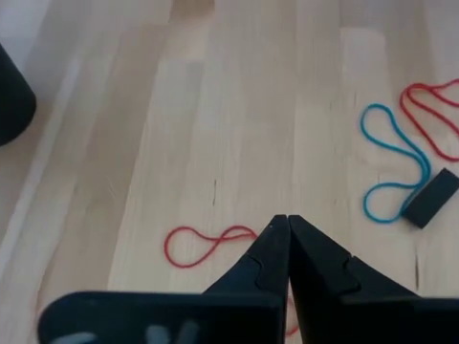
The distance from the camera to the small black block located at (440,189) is 25 cm.
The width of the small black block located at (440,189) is 2 cm.
